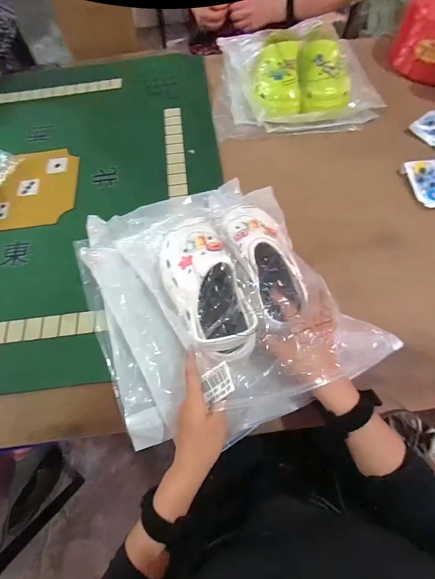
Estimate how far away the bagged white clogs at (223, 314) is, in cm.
44.4
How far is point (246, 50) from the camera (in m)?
0.619
